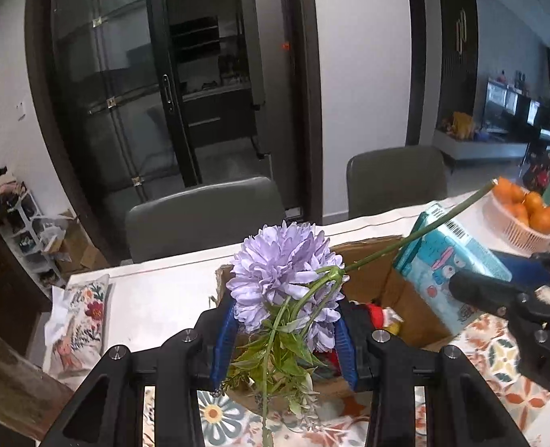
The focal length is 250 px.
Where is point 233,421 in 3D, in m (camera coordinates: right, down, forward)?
(-0.059, 0.264, 0.248)

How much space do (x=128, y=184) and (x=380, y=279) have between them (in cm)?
147.9

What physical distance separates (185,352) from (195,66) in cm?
355.6

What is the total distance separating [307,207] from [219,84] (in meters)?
2.340

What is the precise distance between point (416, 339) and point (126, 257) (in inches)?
74.02

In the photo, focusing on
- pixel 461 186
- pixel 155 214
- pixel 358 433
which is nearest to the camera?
pixel 358 433

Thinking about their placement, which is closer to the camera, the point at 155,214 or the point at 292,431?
the point at 292,431

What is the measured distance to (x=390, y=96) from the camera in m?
1.180

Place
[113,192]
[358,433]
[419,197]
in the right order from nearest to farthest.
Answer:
[358,433] → [419,197] → [113,192]

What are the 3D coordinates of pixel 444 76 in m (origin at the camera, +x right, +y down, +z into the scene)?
(1.766, -1.578, 1.799)

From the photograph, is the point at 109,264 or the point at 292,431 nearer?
the point at 292,431

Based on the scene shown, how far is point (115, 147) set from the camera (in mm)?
1159

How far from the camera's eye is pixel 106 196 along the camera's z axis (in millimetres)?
1318

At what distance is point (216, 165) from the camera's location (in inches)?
104.13

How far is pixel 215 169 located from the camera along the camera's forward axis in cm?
254.8

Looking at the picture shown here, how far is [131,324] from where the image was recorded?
380 millimetres

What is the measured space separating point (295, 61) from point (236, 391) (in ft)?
4.626

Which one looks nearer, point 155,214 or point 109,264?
point 155,214

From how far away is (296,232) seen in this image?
10.6cm

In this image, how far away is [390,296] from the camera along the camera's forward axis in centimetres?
33.2

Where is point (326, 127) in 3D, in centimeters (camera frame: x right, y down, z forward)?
(27.4, -51.9, 124.6)

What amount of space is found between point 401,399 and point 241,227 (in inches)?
19.99

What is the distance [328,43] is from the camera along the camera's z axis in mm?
963
